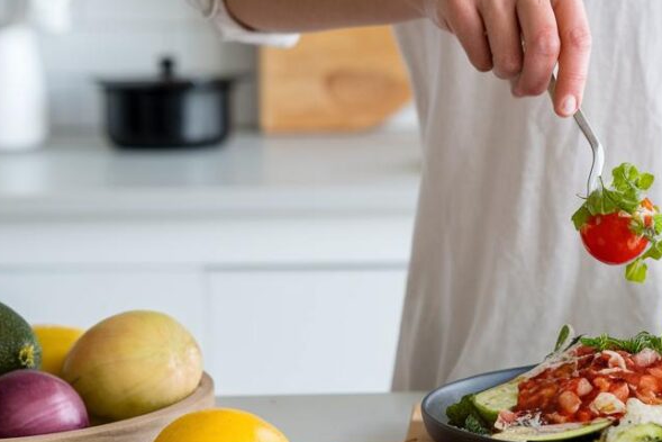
Query: What's the distance from my viewpoint to the spot at (459, 81) (metres)? Round it.
Result: 1.8 metres
Query: Compute the depth of the pot lid in camera coordinates. Measure in metres. Round it.
Result: 2.7 metres
Query: Can you measure the spot at (623, 145) to the pot lid seen at (166, 79) (metres)? Round it.
Result: 1.1 metres
Query: Report the depth value at the spot at (538, 82). Measure in metres. Round it.
Result: 1.5 metres
